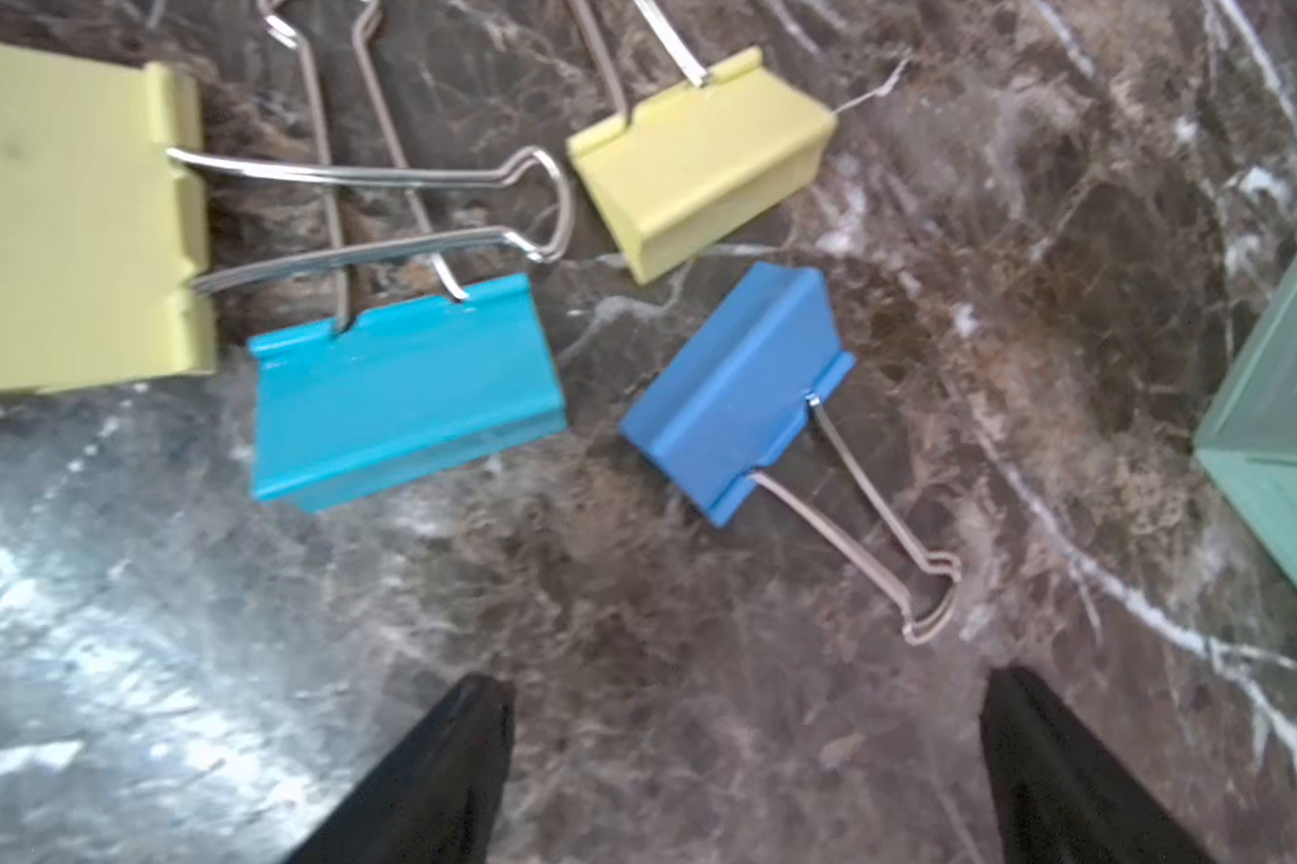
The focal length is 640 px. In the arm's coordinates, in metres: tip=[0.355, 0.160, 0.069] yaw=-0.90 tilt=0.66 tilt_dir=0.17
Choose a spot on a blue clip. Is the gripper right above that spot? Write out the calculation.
Blue clip: at (717, 417)
Going straight down, the gripper lands at: (660, 605)
Error right in the image ≈ 0.007 m
Error up in the image ≈ 0.040 m
Image right, in the arm's axes = (cos(yaw), sin(yaw)) = (cos(-0.90), sin(-0.90)) = (0.622, -0.783)
Image up, in the arm's axes = (-sin(yaw), cos(yaw)) = (0.783, 0.622)
Move = error right * image right + error up * image up = 0.007 * (0.622, -0.783) + 0.040 * (0.783, 0.622) = (0.036, 0.019) m
Target = tip + move = (0.355, 0.160) + (0.036, 0.019) = (0.391, 0.179) m
Length of the move = sqrt(0.036^2 + 0.019^2) = 0.041 m
Lined up (within 0.02 m)? 0.041 >= 0.02, so no
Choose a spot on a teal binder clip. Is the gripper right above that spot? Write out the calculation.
Teal binder clip: at (394, 393)
Going straight down, the gripper lands at: (660, 605)
Error right in the image ≈ -0.054 m
Error up in the image ≈ 0.044 m
Image right, in the arm's axes = (cos(yaw), sin(yaw)) = (cos(-0.90), sin(-0.90)) = (0.622, -0.783)
Image up, in the arm's axes = (-sin(yaw), cos(yaw)) = (0.783, 0.622)
Move = error right * image right + error up * image up = -0.054 * (0.622, -0.783) + 0.044 * (0.783, 0.622) = (0.001, 0.070) m
Target = tip + move = (0.355, 0.160) + (0.001, 0.070) = (0.356, 0.230) m
Length of the move = sqrt(0.001^2 + 0.070^2) = 0.070 m
Lined up (within 0.02 m)? 0.070 >= 0.02, so no
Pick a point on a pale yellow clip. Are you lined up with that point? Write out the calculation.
Pale yellow clip: at (51, 218)
Going straight down, the gripper lands at: (660, 605)
Error right in the image ≈ -0.103 m
Error up in the image ≈ 0.069 m
Image right, in the arm's axes = (cos(yaw), sin(yaw)) = (cos(-0.90), sin(-0.90)) = (0.622, -0.783)
Image up, in the arm's axes = (-sin(yaw), cos(yaw)) = (0.783, 0.622)
Move = error right * image right + error up * image up = -0.103 * (0.622, -0.783) + 0.069 * (0.783, 0.622) = (-0.010, 0.124) m
Target = tip + move = (0.355, 0.160) + (-0.010, 0.124) = (0.345, 0.284) m
Length of the move = sqrt((-0.010)^2 + 0.124^2) = 0.124 m
Lined up (within 0.02 m)? 0.124 >= 0.02, so no
